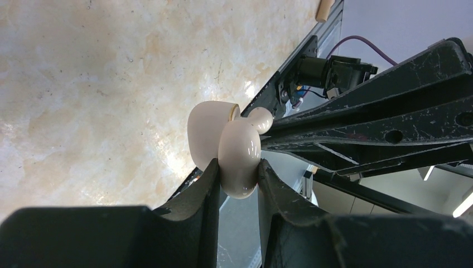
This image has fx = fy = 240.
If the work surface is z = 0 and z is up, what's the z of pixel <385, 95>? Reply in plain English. Its height is 0.203 m.
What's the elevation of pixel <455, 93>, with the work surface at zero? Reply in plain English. Its height is 0.235 m.
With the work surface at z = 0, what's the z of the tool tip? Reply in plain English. The tips are 0.141 m up.
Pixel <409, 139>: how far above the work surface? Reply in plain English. Its height is 0.222 m.
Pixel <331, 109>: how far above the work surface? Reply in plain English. Its height is 0.177 m.
